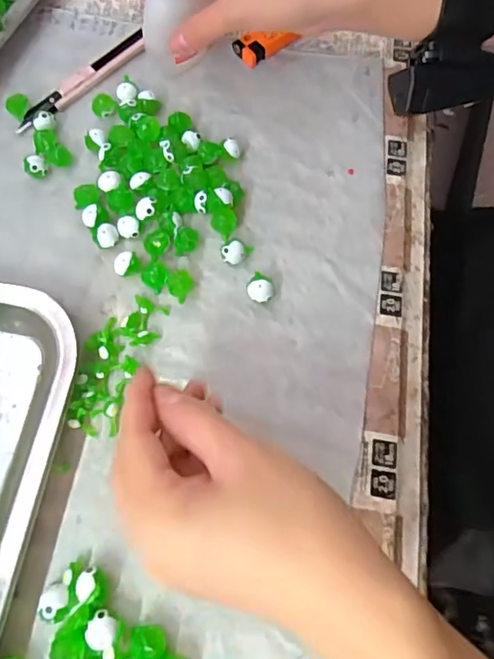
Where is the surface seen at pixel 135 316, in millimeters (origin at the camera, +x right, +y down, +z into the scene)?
(-64, -11, 320)

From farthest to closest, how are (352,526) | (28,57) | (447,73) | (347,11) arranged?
1. (28,57)
2. (447,73)
3. (347,11)
4. (352,526)

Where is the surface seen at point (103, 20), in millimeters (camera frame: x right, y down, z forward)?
(-110, -238, 377)

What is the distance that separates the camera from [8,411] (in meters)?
0.309

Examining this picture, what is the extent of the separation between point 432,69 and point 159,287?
0.707 feet

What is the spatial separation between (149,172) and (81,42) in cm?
13.6

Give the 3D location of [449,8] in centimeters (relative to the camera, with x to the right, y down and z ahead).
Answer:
(12.1, -19.1, 29.6)

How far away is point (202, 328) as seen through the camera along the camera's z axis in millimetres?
323

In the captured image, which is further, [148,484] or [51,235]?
[51,235]

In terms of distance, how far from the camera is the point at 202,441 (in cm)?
22.8

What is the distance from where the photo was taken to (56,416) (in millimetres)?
295

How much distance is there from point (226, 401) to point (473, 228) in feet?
0.860

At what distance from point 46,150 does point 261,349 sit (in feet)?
0.620

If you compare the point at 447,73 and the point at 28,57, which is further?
the point at 28,57

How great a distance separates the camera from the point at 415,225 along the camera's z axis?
35.0 cm

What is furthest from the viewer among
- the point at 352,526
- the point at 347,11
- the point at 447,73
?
the point at 447,73

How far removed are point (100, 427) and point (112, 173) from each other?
0.150m

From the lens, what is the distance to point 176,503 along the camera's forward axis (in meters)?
0.210

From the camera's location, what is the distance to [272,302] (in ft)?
1.072

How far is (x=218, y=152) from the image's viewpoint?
338 mm

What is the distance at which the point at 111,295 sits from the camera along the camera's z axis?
0.326 m

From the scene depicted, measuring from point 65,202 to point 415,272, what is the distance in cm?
22.6
